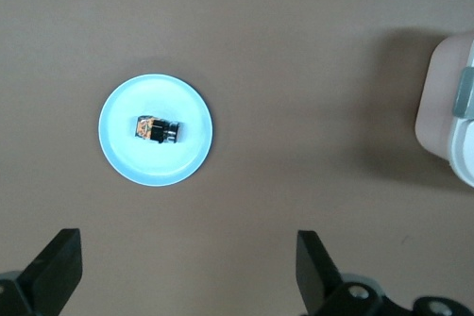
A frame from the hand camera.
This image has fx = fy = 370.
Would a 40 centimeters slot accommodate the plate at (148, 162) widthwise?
Yes
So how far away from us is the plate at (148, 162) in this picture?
62.3 centimeters
